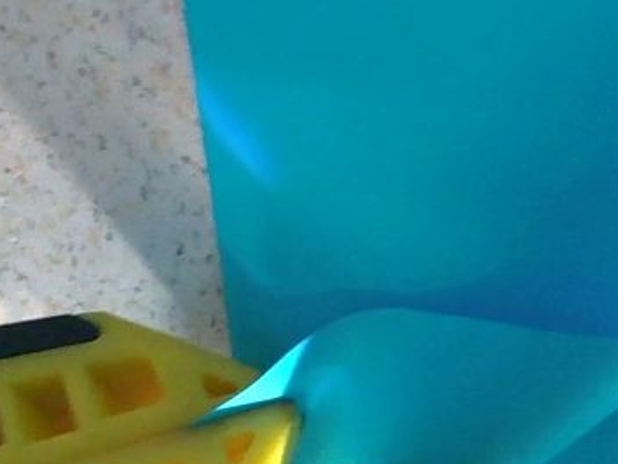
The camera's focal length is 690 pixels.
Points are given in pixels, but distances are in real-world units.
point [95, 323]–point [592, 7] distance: 9 centimetres
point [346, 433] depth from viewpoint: 11 centimetres
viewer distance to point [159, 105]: 14 centimetres
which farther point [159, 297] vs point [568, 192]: Point [159, 297]
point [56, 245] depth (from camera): 18 centimetres
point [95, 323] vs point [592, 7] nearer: Point [592, 7]
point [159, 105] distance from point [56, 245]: 6 centimetres
